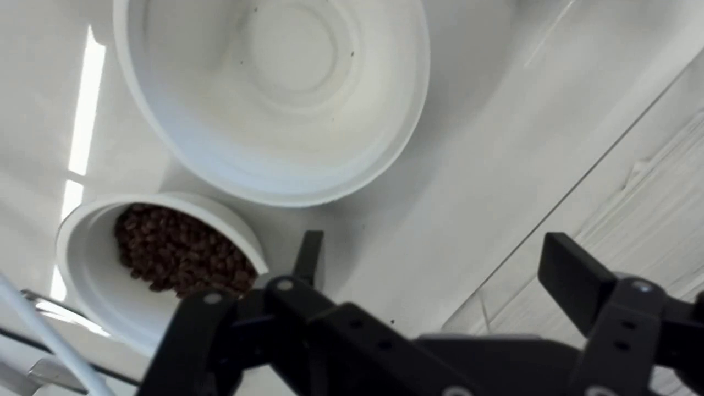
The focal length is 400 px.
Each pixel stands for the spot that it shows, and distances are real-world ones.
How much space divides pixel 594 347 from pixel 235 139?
8.81 inches

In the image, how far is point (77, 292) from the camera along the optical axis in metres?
0.286

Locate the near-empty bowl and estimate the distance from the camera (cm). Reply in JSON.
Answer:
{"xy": [280, 104], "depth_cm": 25.5}

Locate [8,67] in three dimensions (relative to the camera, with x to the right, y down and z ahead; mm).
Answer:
(-229, -87, 267)

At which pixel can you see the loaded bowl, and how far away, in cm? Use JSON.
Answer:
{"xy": [104, 286], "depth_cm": 30.2}

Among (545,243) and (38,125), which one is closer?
(545,243)

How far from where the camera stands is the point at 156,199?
24.5 centimetres

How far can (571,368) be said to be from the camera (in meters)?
0.085

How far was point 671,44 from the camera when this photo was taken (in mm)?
218

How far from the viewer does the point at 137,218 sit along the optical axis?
11.29 inches

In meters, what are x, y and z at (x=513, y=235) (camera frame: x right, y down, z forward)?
(0.113, 0.026, 0.288)

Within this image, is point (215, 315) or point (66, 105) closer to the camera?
point (215, 315)

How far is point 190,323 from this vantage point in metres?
0.097

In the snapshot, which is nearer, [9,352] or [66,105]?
[66,105]

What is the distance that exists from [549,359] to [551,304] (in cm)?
25.4

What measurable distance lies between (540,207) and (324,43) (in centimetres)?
17.8

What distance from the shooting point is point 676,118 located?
236mm

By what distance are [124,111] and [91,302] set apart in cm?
14.0

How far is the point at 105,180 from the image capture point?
0.302 metres
